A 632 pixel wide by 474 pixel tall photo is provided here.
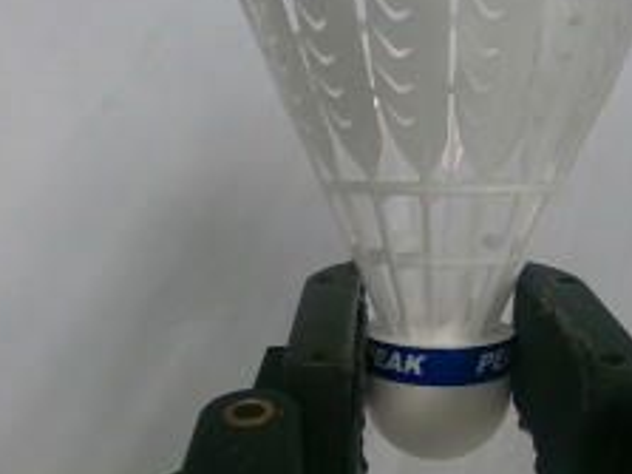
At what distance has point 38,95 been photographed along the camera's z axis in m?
0.211

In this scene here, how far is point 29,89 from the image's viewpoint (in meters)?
0.212

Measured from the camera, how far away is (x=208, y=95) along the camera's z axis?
0.681 feet

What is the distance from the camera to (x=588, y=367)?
6.9cm

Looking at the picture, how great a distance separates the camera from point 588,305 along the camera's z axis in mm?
85

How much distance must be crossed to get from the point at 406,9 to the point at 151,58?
167 mm

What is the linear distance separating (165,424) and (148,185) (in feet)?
0.237

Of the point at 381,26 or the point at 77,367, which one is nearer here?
the point at 381,26

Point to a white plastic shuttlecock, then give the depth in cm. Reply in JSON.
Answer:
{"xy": [443, 106], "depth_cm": 6.7}

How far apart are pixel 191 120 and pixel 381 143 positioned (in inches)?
5.68

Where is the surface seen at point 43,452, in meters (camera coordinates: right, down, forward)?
(-0.069, 0.055, 0.161)

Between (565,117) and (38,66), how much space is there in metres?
0.193

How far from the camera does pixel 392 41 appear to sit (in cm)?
6.6

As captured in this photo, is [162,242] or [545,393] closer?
[545,393]

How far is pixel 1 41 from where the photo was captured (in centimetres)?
22.2

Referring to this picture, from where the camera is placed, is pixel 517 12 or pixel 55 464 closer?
pixel 517 12

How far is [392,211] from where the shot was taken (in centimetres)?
7.5

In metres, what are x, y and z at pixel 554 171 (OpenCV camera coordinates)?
(0.030, -0.008, 0.075)
